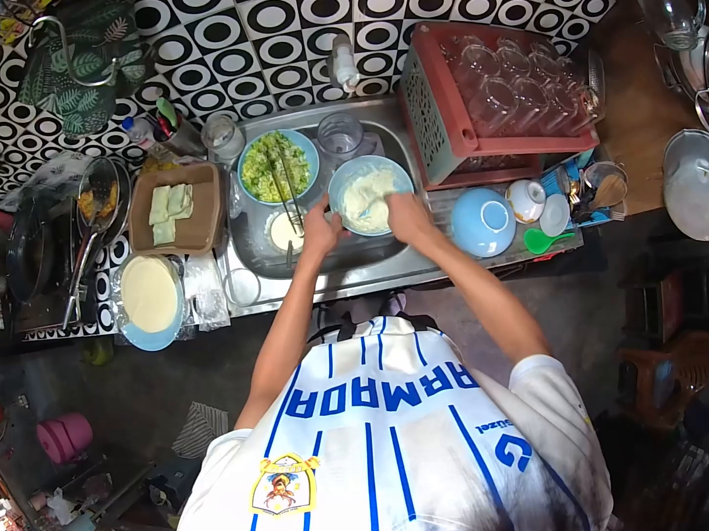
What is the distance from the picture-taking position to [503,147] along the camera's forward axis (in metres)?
0.473

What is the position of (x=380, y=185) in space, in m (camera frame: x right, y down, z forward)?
(0.058, -0.181, 0.664)

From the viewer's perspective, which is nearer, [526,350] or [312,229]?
[526,350]

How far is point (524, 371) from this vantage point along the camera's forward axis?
1.051 ft

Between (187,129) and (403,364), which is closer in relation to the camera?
(403,364)

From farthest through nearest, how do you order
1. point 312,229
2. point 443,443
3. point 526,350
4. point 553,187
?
1. point 553,187
2. point 312,229
3. point 526,350
4. point 443,443

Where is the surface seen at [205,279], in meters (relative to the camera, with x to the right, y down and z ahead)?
(-0.355, 0.035, 0.656)

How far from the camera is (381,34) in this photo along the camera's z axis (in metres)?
0.486

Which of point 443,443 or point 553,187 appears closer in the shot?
point 443,443

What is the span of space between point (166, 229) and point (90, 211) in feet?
0.930

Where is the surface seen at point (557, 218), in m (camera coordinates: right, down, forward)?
(0.542, -0.122, 0.662)

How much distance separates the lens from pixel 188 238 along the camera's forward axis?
2.326 ft

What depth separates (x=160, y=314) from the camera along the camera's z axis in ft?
2.214

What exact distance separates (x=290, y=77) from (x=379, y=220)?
0.400 meters

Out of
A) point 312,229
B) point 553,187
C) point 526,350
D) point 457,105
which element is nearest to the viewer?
point 526,350

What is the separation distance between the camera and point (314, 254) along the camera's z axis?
51.6 centimetres

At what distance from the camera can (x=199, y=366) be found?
178.7cm

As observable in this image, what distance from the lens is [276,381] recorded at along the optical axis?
42.1 cm

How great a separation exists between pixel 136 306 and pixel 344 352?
64.4 cm

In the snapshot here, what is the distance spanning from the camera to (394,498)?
7.02 inches

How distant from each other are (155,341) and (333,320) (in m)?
0.957

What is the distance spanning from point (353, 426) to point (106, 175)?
86.5 cm

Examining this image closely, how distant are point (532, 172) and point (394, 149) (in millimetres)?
396
